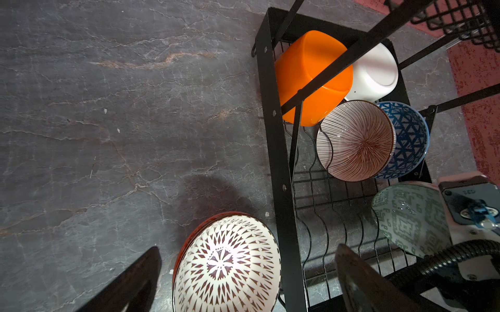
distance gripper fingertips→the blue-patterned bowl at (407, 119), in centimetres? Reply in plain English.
Measured from the fingertips, the blue-patterned bowl at (407, 119) is 33.0 centimetres away.

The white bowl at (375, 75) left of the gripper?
No

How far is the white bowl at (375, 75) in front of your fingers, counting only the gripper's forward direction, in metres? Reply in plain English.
Along the gripper's pointing direction, the white bowl at (375, 75) lies ahead of the fingertips by 0.261 metres.

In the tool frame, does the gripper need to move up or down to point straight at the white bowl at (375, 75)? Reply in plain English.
To aim directly at the white bowl at (375, 75), the end effector must shift, in its own frame, up.

